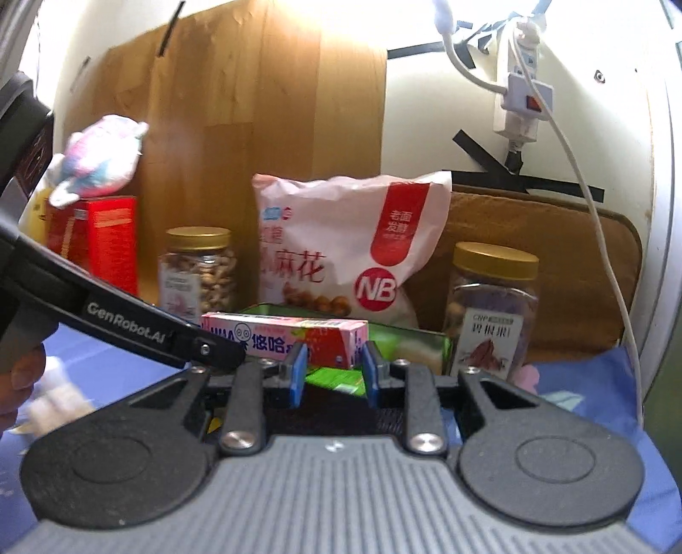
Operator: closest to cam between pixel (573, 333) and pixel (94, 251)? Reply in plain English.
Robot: Pixel (573, 333), I think.
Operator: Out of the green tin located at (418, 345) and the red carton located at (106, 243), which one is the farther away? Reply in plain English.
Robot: I think the red carton.
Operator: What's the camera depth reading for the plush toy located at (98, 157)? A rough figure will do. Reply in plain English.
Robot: 36 cm.
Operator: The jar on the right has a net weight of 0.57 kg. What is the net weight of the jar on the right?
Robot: 0.57 kg
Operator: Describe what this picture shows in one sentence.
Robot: A black gripper with blue fingertips is at a small pink box, with a snack bag, gold-lidded jars and other items on a blue cloth behind it.
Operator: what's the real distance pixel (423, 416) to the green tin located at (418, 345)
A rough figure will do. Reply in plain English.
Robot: Estimated: 23 cm.
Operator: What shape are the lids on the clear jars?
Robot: Round and flat
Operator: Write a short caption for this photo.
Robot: A robotic gripper reaches for a slim box among assorted snacks.
